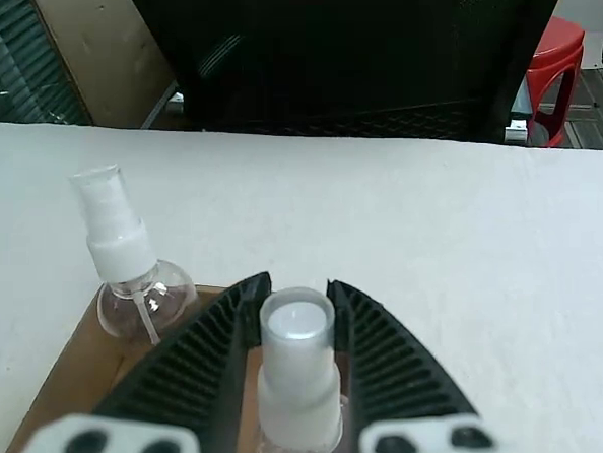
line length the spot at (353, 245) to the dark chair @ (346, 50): 27.0 cm
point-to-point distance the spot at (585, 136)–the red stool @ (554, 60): 56.9 cm
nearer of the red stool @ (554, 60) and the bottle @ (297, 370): the bottle
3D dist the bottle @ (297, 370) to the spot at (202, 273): 21.0 cm
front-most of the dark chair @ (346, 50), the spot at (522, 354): the spot at (522, 354)
